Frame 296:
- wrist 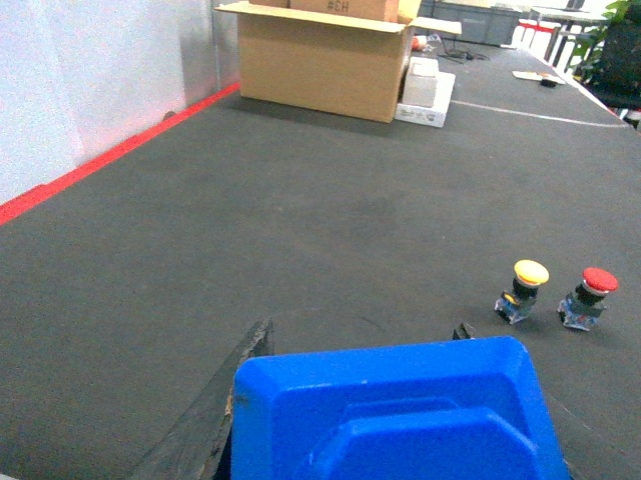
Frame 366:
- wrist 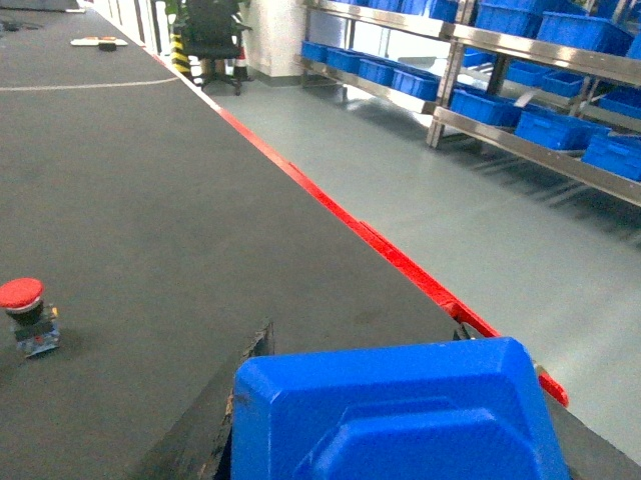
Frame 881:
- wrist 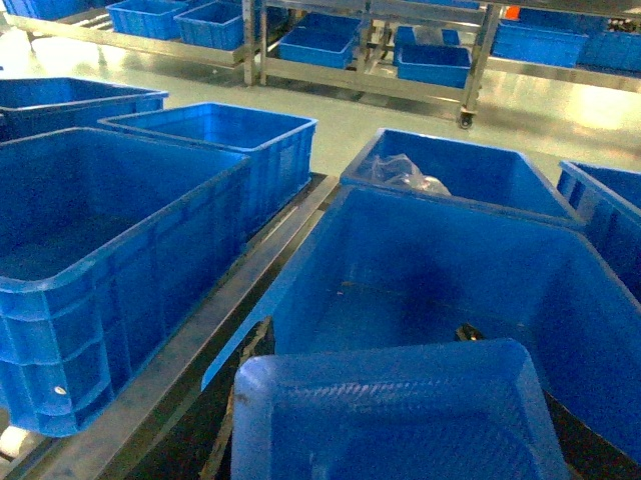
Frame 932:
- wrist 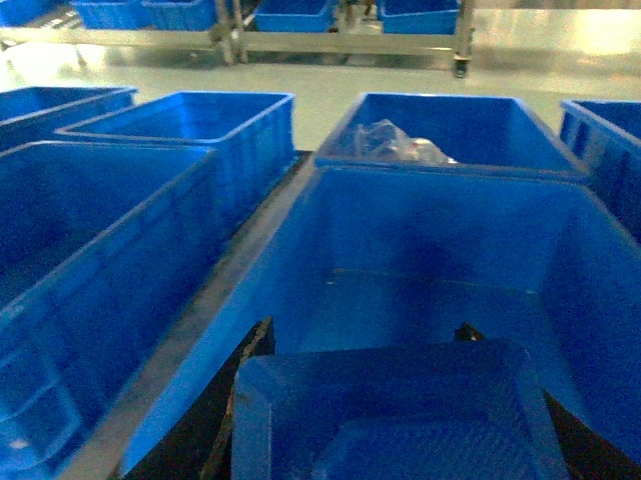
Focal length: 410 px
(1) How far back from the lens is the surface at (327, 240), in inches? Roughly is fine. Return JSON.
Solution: {"answer_in": 21}
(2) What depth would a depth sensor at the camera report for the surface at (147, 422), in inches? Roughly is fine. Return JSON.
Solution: {"answer_in": 8}
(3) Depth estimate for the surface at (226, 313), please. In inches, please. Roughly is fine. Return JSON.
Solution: {"answer_in": 11}
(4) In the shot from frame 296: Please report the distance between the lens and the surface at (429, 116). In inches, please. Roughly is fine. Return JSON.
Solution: {"answer_in": 45}
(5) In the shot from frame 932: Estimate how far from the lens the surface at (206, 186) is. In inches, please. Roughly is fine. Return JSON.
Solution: {"answer_in": 22}
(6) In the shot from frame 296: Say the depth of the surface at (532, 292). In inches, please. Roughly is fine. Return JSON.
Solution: {"answer_in": 19}
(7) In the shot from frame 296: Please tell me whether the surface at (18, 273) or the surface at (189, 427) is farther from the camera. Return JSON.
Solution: {"answer": "surface at (18, 273)"}
